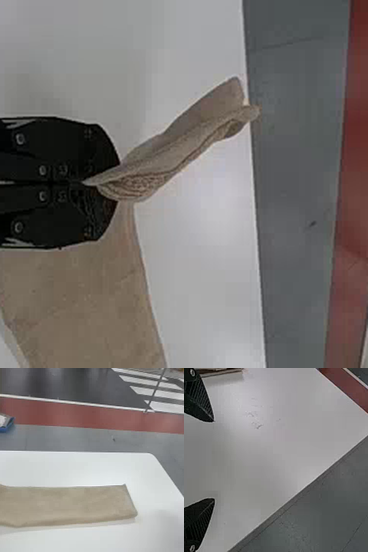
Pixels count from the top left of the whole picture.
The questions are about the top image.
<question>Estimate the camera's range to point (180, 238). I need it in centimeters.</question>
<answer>About 52.0 cm</answer>
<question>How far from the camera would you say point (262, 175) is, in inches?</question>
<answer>About 71.4 in</answer>
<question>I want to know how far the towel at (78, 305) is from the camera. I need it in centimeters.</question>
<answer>About 44.6 cm</answer>
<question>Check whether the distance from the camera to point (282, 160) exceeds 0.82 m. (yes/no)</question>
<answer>Yes</answer>
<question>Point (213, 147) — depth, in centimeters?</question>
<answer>About 49.8 cm</answer>
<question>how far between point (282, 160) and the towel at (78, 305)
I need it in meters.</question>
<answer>About 1.614 m</answer>
